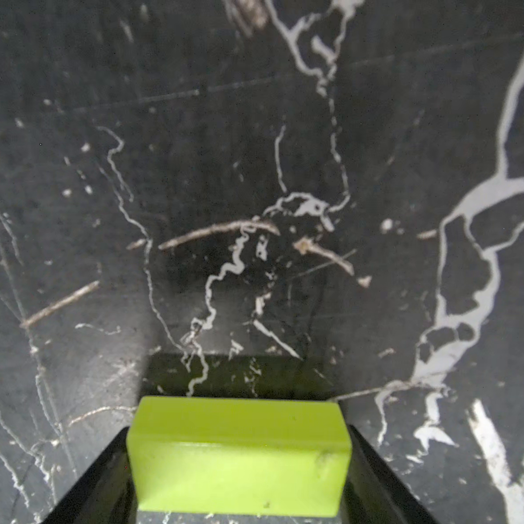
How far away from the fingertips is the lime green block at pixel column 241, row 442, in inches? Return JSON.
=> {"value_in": 0.7}
